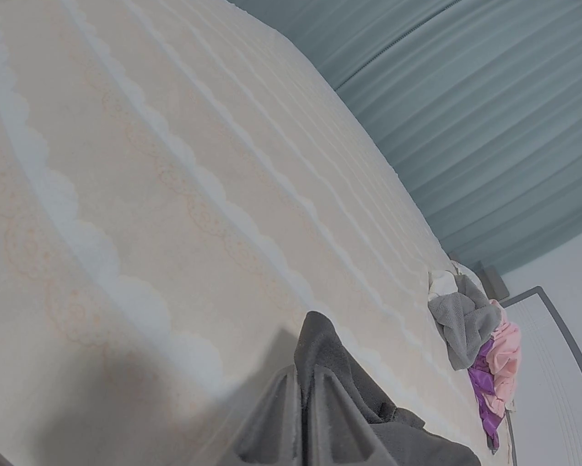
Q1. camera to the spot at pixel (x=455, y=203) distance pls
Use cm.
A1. 130.7 cm

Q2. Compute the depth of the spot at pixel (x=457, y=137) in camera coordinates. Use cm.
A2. 115.3 cm

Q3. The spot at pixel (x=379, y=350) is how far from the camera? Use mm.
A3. 179 mm

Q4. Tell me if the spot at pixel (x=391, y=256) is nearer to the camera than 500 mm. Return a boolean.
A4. true

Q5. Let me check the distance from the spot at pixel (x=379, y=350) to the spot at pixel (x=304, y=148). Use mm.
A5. 236 mm

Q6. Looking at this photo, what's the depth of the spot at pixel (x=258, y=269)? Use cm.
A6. 13.3 cm

